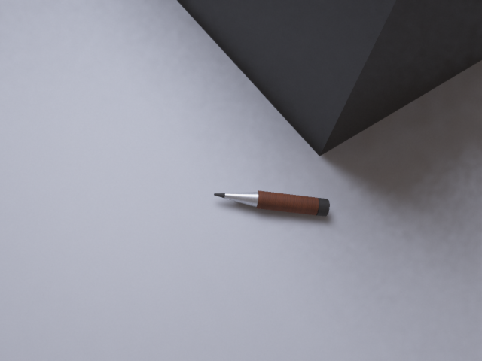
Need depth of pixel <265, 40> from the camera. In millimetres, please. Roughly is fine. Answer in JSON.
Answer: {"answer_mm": 448}
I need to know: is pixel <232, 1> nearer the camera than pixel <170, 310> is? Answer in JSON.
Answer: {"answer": false}
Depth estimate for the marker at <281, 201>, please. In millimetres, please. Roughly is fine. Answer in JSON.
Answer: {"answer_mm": 413}
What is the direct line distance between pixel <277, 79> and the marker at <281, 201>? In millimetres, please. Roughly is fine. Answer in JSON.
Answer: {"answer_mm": 128}
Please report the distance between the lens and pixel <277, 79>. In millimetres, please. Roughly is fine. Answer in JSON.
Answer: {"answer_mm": 461}
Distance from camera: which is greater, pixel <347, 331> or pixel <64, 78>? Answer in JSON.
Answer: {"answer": "pixel <64, 78>"}
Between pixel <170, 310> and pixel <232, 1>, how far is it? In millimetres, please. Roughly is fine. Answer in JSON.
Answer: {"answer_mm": 299}
